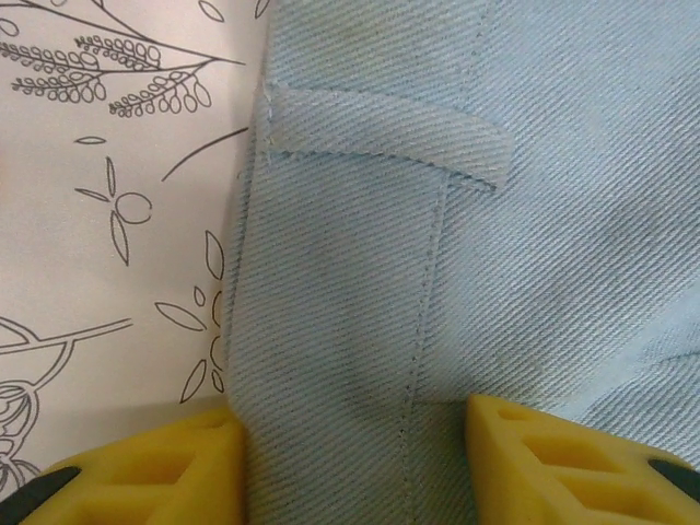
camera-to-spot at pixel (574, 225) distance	0.097 m
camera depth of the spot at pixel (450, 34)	0.095 m
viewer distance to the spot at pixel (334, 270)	0.091 m
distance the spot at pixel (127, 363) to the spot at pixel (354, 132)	0.068 m
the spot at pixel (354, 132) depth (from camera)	0.091 m
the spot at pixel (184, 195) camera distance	0.088 m
